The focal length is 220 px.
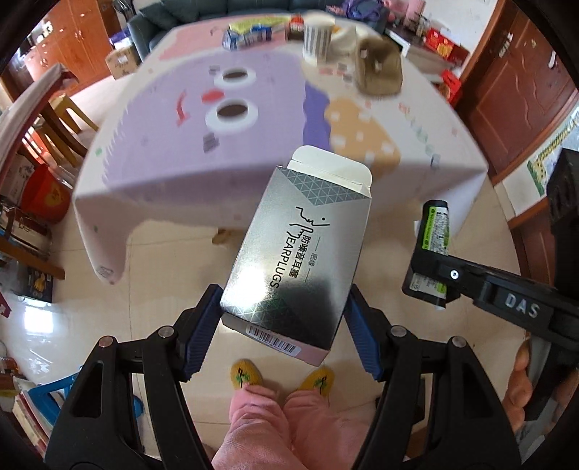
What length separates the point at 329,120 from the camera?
10.10 inches

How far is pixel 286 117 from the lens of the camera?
254 mm

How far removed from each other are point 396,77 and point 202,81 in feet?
1.049

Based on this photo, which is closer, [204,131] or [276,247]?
[276,247]

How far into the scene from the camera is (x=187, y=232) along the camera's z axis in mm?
890

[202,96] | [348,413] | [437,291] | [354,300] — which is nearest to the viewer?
[354,300]

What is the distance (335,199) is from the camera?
0.110 m

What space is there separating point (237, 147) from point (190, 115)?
0.097 metres

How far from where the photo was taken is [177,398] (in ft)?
0.134

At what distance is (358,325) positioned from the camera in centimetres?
8.4

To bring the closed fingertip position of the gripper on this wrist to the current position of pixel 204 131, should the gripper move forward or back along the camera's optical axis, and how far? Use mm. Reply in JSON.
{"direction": "forward", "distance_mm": 111}

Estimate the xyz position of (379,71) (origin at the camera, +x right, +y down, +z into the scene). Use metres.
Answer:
(0.158, -0.260, 0.276)

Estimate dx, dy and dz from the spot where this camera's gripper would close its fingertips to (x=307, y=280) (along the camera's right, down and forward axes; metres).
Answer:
(0.010, -0.013, -0.037)

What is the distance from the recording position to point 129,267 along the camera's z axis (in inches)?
32.05

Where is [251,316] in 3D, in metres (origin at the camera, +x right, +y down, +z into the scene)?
(-0.014, 0.037, 0.088)

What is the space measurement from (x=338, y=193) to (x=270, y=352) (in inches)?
30.92

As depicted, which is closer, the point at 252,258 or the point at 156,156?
the point at 252,258

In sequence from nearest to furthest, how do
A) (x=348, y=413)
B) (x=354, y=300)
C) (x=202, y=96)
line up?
(x=354, y=300)
(x=202, y=96)
(x=348, y=413)

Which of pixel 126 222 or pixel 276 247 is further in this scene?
pixel 126 222

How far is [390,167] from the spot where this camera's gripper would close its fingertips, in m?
0.201

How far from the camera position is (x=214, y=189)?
0.787 ft

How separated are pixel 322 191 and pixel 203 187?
0.544ft

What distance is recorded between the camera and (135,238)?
0.864 m

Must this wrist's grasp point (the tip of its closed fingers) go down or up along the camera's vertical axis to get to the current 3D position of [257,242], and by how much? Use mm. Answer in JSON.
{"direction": "up", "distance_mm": 29}

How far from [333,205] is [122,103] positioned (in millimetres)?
406

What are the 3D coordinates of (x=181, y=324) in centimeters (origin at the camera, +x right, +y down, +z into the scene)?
(-4.0, 3.7, 7.5)

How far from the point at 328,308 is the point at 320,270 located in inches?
0.66
